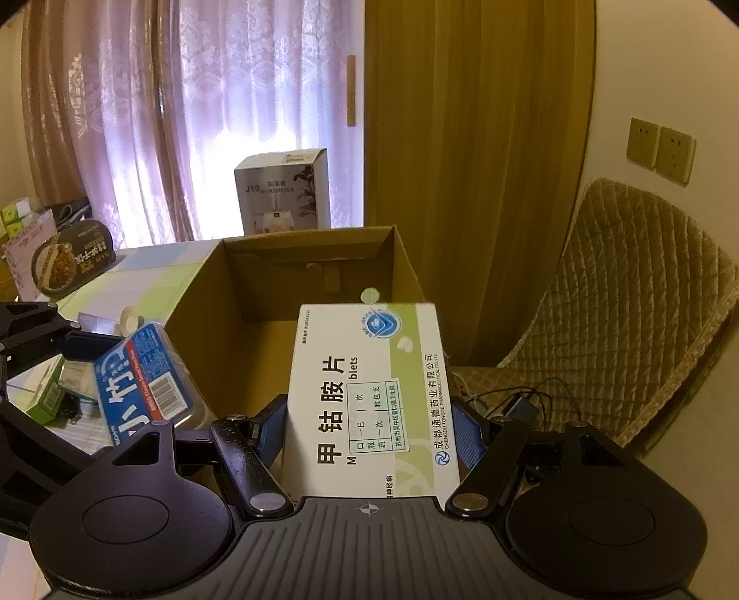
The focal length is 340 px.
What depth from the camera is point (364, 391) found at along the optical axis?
13.6cm

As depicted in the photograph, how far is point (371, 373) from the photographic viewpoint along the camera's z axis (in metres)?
0.14

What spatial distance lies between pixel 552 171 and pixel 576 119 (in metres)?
0.14

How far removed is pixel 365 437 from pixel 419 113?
629 millimetres

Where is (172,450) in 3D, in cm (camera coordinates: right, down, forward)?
(-4.6, 3.1, 6.9)

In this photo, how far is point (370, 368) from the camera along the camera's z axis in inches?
5.63

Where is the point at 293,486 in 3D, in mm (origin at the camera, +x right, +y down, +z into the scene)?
(-26, 59, 111)

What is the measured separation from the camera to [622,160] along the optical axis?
500 millimetres

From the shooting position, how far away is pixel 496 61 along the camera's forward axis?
500mm

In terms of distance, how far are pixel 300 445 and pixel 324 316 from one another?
62 mm

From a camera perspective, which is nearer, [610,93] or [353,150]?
[610,93]

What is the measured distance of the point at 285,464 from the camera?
11.7cm

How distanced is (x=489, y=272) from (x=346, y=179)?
2.884 feet

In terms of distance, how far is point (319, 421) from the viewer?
12.8 cm

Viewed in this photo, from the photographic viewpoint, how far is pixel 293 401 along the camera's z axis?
13.3 centimetres

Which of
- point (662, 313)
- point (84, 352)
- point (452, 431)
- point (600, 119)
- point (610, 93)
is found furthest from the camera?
point (600, 119)

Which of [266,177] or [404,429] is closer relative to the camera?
[404,429]

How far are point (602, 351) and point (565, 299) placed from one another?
0.526ft

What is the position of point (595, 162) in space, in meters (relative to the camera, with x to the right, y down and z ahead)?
(0.507, -0.349, 0.588)

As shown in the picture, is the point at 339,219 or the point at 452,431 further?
the point at 339,219

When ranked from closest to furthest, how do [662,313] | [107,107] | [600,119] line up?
[662,313] → [600,119] → [107,107]

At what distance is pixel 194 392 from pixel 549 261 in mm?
863

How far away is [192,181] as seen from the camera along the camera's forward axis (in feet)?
4.32
